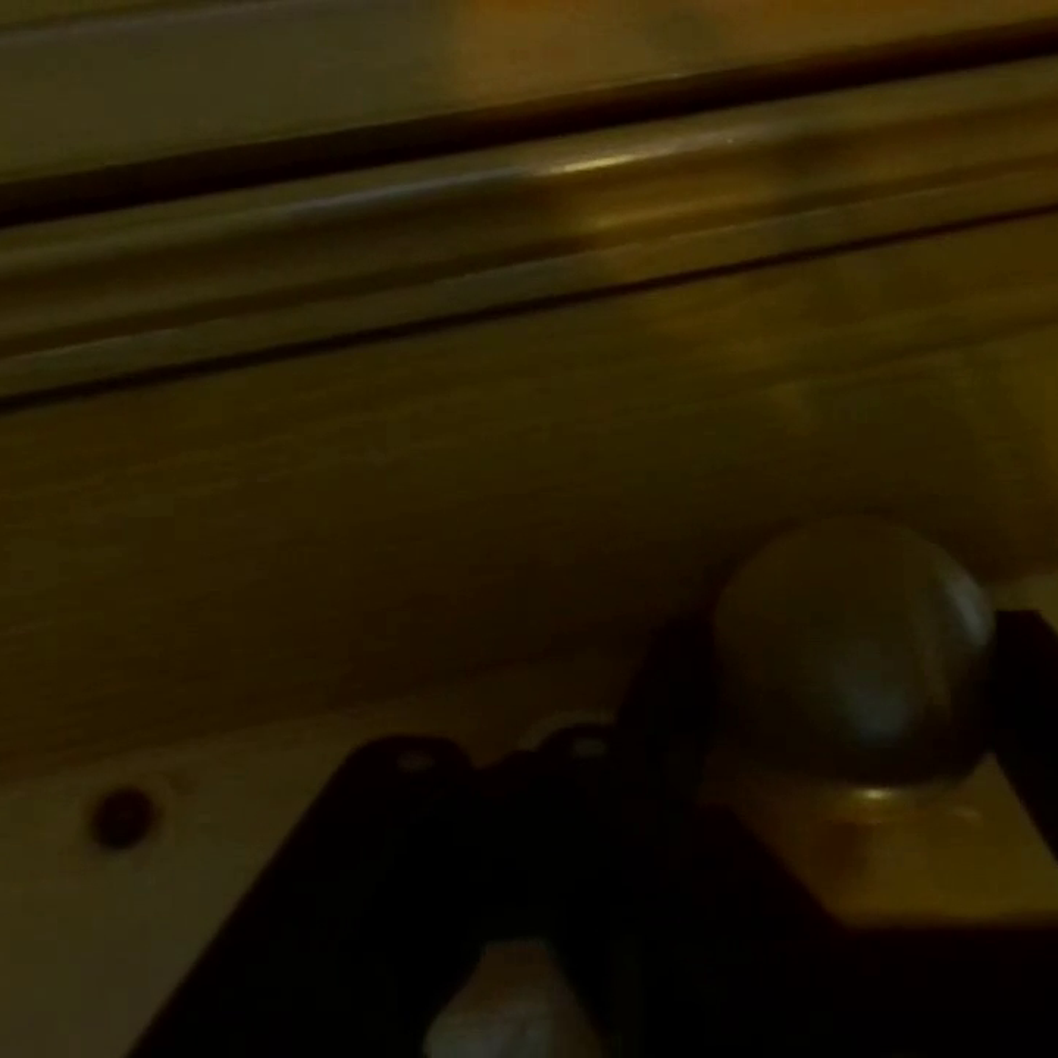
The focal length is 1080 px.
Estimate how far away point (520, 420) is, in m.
0.186
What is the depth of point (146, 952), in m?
0.151
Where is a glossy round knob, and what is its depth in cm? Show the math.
Position in the image: (851, 622)
Edge pixels: (717, 652), (988, 652)
Apparent size = 988 - 717 = 271 px
Real size: about 3.8 cm
Distance = focal length * real size / apparent size = 1080 * 3.8 / 271 = 15.1 cm
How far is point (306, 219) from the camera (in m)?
0.179
